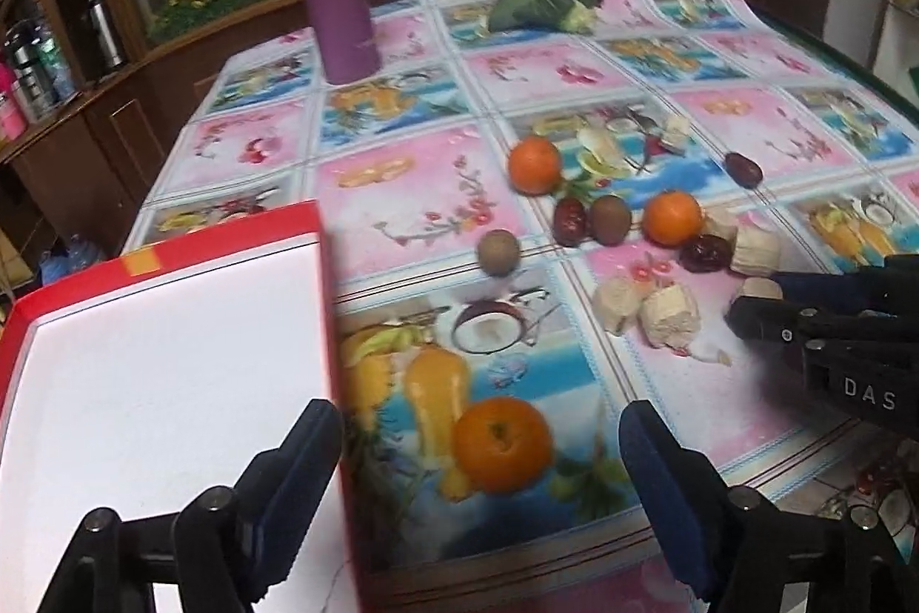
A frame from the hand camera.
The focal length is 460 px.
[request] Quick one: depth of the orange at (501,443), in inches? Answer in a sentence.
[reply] In this image, the depth of the orange at (501,443) is roughly 5.6 inches.
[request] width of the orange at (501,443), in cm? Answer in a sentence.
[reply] The breadth of the orange at (501,443) is about 3.5 centimeters.
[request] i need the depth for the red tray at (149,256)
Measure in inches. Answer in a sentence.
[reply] The red tray at (149,256) has a depth from the camera of 8.9 inches.
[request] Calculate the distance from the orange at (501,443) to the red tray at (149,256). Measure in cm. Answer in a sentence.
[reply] Measured in 3D, the distance from the orange at (501,443) to the red tray at (149,256) is 23.5 centimeters.
